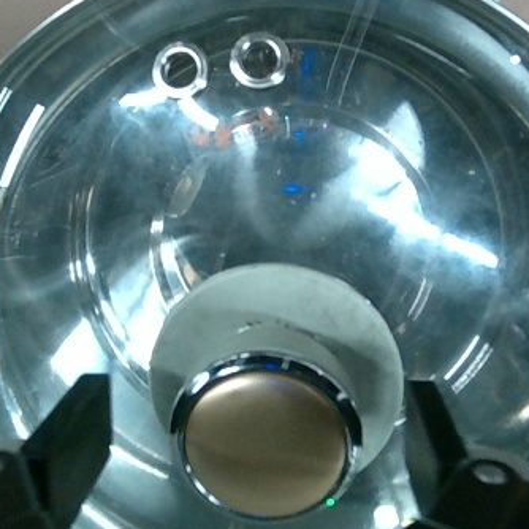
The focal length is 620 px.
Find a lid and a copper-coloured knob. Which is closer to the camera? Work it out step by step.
Lid: at (292, 184), depth ≈ 20.0 cm
Copper-coloured knob: at (268, 441), depth ≈ 13.7 cm
Compare the depths: 13.7 < 20.0
Answer: copper-coloured knob
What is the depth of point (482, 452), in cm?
11.8
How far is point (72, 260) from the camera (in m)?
0.203
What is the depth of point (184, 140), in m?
0.195
